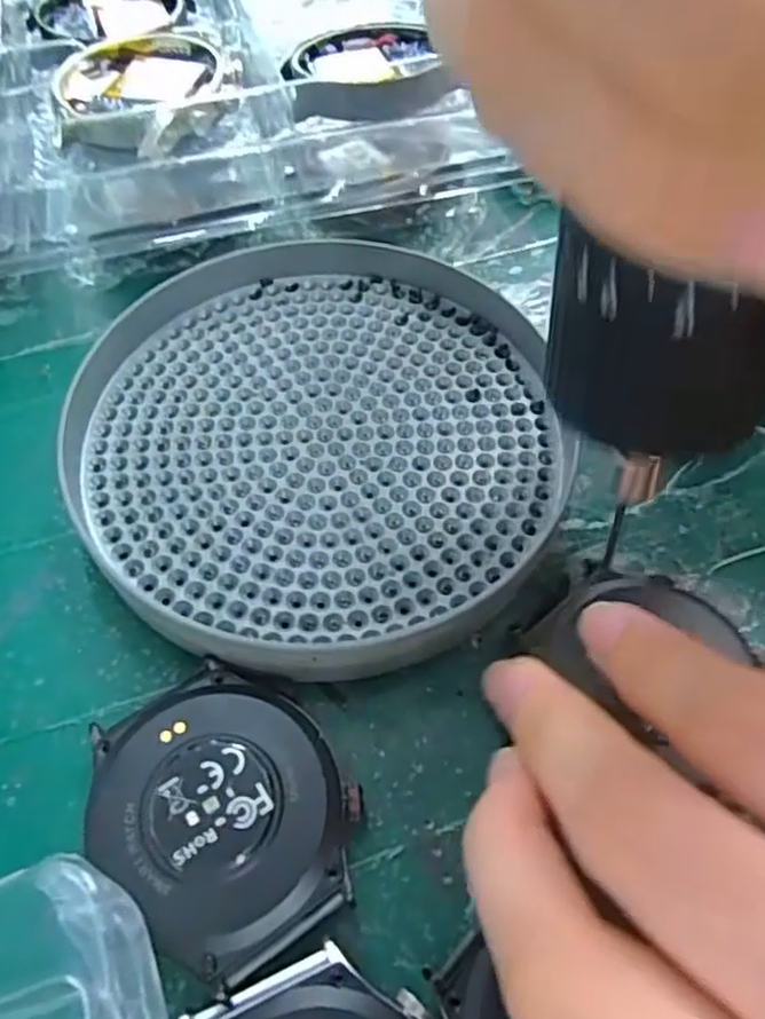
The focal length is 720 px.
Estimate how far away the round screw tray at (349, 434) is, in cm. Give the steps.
Edges: (57, 461), (577, 461)
Actual span ≈ 12.5 cm
Span in pixels = 577 - 57 = 520 px
Distance from the camera = focal length × actual span / span in pixels = 720 × 12.5 / 520 = 17.3 cm
